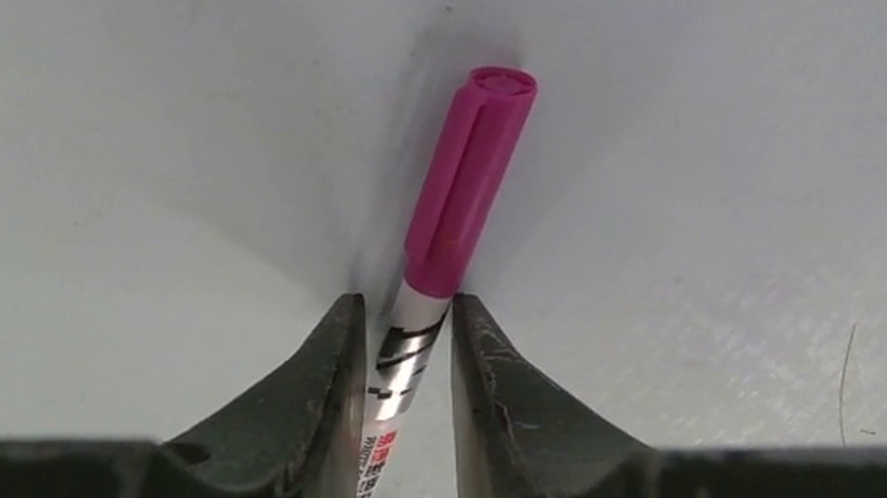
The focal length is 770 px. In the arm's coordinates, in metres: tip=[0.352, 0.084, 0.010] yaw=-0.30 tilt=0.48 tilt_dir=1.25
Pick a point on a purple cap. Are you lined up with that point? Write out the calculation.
Purple cap: pixel (495, 96)
Spot straight below the gripper: (408, 308)
Error right in the picture ≈ 0.015 m
Error up in the picture ≈ 0.044 m
Picture right, in the arm's axes = (cos(yaw), sin(yaw)) = (cos(-0.30), sin(-0.30)) = (0.955, -0.296)
Picture up, in the arm's axes = (-sin(yaw), cos(yaw)) = (0.296, 0.955)
Move = error right · picture right + error up · picture up = 0.015 · (0.955, -0.296) + 0.044 · (0.296, 0.955) = (0.027, 0.038) m
Target = tip + move = (0.352, 0.084) + (0.027, 0.038) = (0.379, 0.122) m
Length of the move = √(0.027² + 0.038²) = 0.047 m
Lined up (within 0.02 m)? 0.047 ≥ 0.02, so no
